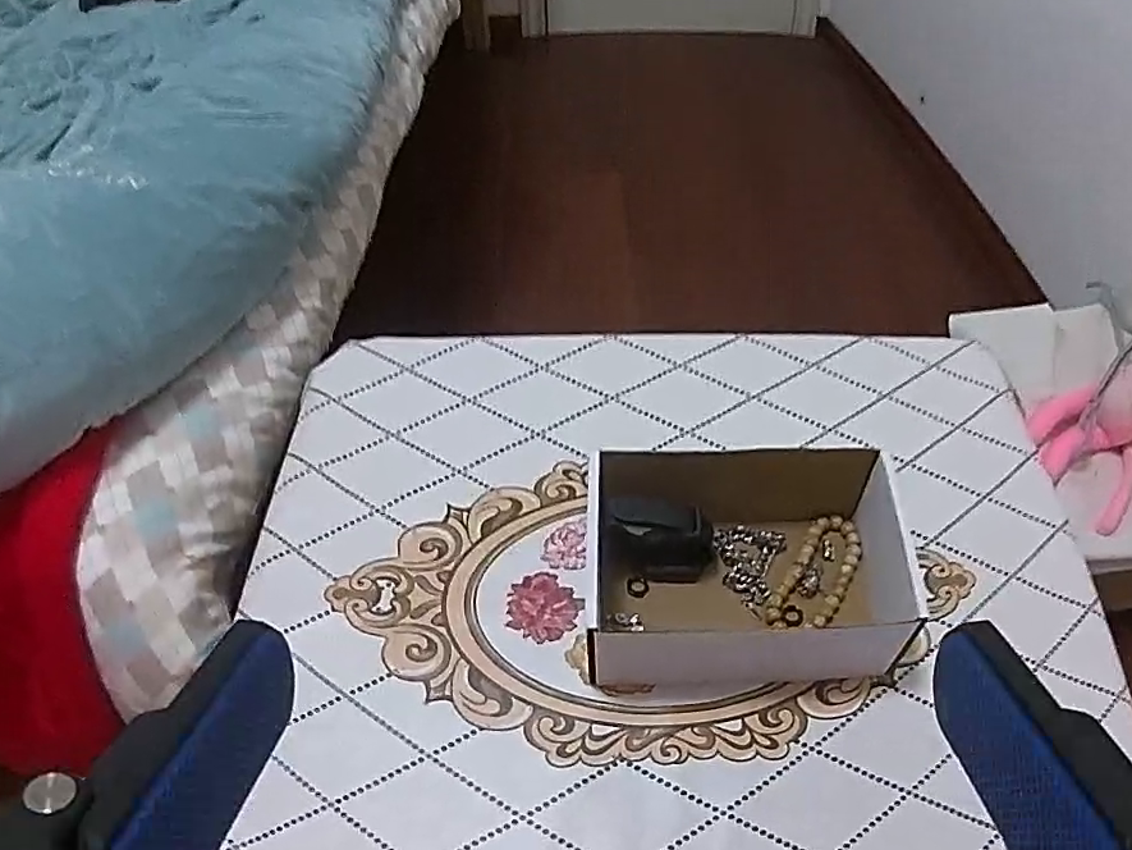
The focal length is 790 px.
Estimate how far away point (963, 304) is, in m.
1.377
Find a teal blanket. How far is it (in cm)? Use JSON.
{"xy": [59, 200], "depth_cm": 48.3}
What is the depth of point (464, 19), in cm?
209.5
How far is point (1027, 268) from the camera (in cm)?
130.9
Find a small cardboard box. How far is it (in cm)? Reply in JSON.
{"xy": [713, 639], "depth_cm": 38.1}
